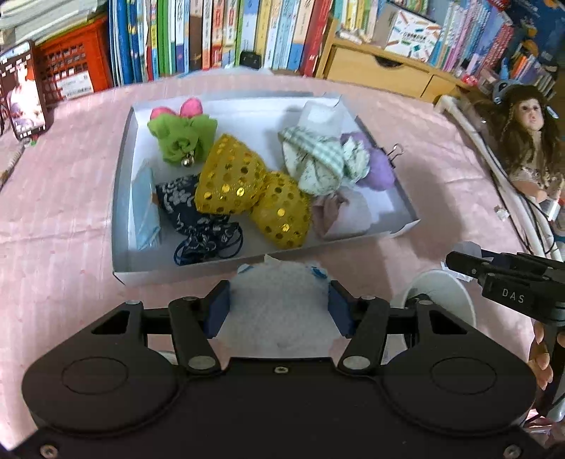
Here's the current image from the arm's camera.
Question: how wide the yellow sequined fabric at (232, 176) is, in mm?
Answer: 51

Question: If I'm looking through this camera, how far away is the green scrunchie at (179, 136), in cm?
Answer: 23

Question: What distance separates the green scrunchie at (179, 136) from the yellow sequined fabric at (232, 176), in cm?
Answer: 8

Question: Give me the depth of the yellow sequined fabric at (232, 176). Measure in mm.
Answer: 205

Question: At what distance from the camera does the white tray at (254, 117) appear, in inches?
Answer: 13

